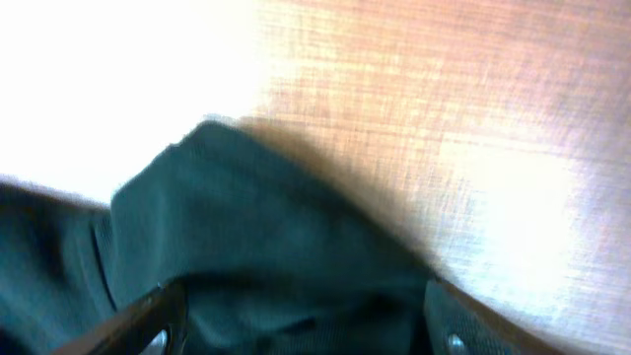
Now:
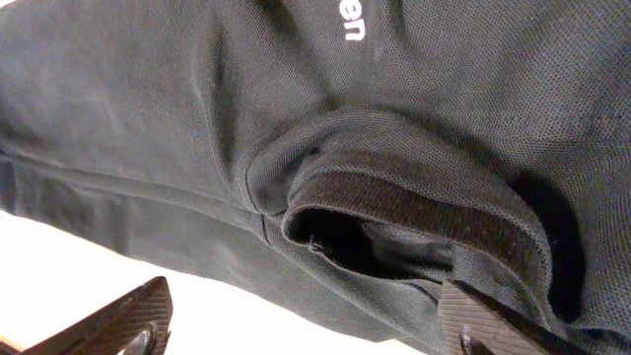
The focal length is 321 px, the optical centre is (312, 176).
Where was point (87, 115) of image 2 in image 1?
out of view
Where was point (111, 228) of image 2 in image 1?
out of view
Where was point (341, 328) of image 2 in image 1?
out of view
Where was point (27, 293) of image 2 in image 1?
out of view
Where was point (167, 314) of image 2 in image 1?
on the gripper
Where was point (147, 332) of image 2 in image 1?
on the gripper
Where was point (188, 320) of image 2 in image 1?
out of view
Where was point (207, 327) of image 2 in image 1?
out of view
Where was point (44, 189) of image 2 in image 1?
out of view
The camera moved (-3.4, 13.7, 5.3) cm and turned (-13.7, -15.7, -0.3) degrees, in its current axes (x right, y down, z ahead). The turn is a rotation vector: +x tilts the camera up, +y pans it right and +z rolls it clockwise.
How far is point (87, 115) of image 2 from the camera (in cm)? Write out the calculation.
Same point in image 1: out of view, so can't triangulate
Depth by eye: about 22.3 cm
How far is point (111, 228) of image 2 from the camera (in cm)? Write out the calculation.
Same point in image 1: out of view, so can't triangulate
Depth by eye: about 26.3 cm
